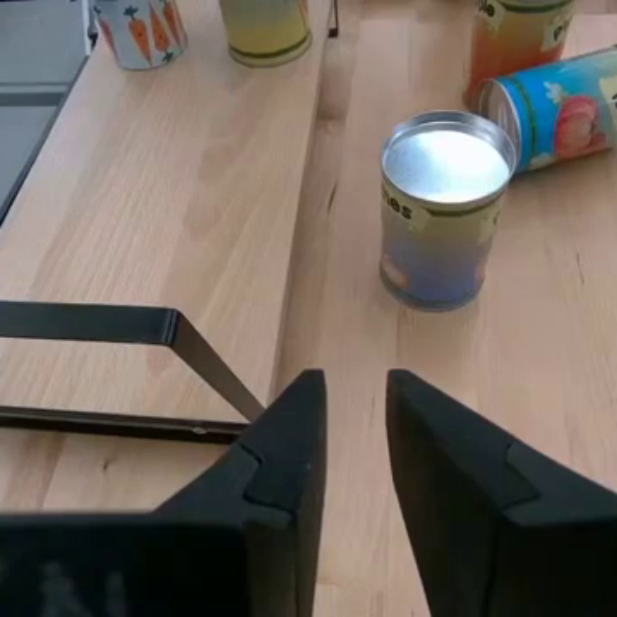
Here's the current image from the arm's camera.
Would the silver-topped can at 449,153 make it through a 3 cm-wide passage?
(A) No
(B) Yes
(A) No
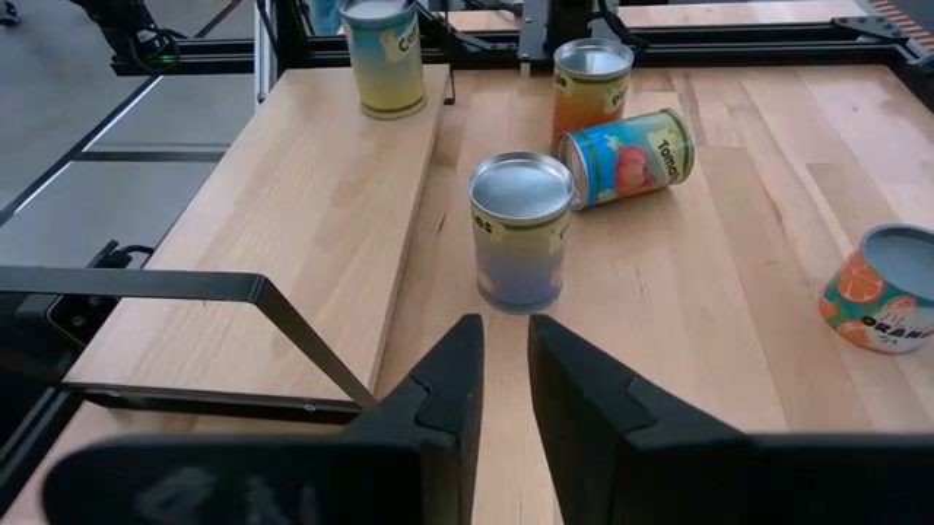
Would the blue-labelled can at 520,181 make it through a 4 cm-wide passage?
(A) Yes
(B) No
(B) No
